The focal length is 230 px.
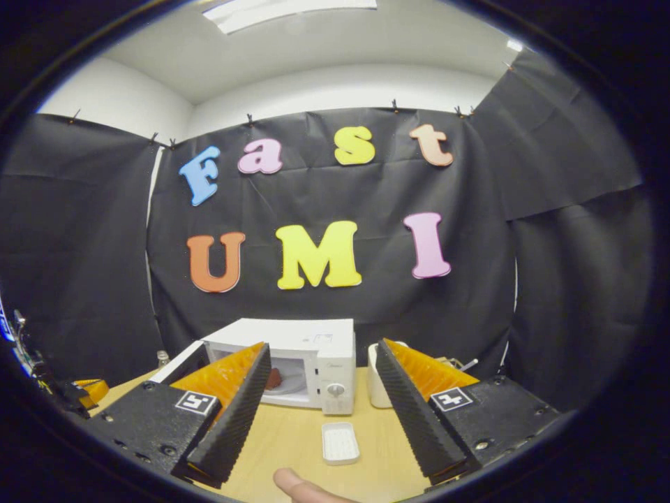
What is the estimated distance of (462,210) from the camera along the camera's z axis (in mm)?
869

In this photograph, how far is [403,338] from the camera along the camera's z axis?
0.84m

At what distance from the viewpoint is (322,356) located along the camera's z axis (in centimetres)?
44.6

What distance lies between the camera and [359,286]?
34.77 inches

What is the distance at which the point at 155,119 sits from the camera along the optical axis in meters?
0.84

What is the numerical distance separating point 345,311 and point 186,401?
85.1 cm

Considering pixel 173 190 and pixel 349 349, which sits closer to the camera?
pixel 349 349

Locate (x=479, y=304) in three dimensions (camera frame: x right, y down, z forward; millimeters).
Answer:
(653, 261, 816)

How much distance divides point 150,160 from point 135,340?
1.06m

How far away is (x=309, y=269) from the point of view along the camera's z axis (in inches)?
35.92

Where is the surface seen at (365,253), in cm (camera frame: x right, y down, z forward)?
(12.5, 1.1, 90.3)

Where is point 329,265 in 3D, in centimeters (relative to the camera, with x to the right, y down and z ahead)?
(-2.1, 6.3, 90.9)

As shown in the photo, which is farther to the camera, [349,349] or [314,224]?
[314,224]

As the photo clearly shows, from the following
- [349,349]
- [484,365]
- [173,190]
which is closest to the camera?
[349,349]

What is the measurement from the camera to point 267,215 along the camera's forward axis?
37.60 inches

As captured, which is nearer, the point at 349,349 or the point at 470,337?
the point at 349,349

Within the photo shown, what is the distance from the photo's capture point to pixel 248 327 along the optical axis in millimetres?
650

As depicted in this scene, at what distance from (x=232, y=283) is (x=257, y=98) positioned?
55.89 inches

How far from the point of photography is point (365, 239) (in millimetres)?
911

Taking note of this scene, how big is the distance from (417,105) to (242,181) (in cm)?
112.1

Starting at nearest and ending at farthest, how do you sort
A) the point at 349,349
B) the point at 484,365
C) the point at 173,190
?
the point at 349,349 < the point at 484,365 < the point at 173,190

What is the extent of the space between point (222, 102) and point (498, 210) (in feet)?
6.56

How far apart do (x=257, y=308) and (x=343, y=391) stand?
23.10 inches
